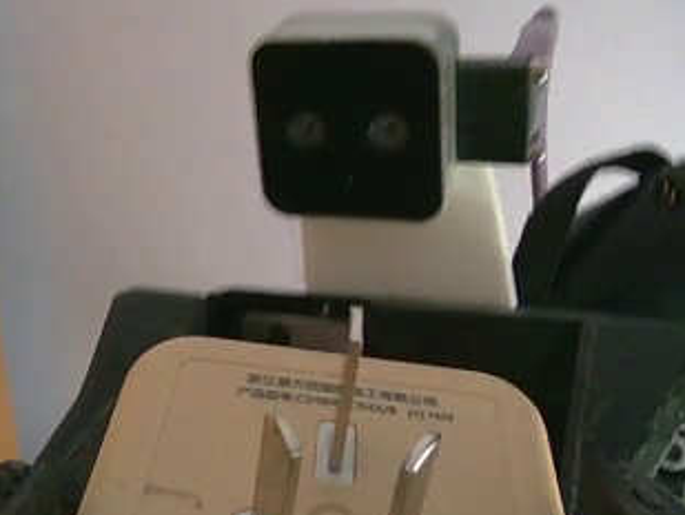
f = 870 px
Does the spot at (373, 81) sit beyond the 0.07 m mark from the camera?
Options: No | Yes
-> Yes
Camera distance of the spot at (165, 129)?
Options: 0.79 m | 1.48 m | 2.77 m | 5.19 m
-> 0.79 m
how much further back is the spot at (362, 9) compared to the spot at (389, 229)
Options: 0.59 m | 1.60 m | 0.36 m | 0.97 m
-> 0.59 m
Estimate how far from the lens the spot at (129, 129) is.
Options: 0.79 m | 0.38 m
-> 0.79 m
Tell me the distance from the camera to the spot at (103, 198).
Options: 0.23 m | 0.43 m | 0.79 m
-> 0.79 m
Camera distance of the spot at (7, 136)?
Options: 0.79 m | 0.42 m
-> 0.79 m
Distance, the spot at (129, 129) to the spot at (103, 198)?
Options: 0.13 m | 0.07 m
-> 0.07 m
